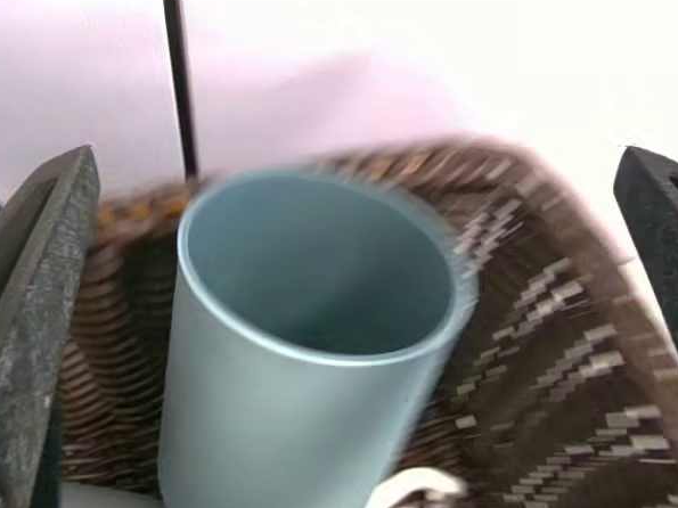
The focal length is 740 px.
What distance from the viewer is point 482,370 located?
271 millimetres

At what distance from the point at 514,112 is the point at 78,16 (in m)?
0.138

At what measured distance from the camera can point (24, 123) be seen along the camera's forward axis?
0.183 m

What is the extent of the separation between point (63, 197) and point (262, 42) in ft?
0.302

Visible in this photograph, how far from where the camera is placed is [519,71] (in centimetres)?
22.1

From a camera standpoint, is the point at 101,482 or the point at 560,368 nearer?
the point at 560,368

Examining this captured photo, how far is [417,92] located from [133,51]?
3.33 inches

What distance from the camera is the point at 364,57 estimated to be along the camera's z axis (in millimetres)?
197

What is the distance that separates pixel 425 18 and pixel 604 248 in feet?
0.291

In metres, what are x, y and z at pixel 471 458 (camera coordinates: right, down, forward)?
(0.047, 0.074, 0.278)

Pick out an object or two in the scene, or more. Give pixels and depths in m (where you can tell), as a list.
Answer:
- cup [299,420]
- basket [573,375]: 0.233 m

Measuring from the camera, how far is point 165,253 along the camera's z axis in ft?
0.721

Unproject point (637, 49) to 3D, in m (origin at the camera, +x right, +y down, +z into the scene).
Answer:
(0.092, -0.063, 0.227)

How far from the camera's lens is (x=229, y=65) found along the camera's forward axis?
0.613 ft

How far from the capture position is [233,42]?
18.1 centimetres

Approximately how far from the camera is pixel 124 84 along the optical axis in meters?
0.182

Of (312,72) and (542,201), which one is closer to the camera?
(312,72)
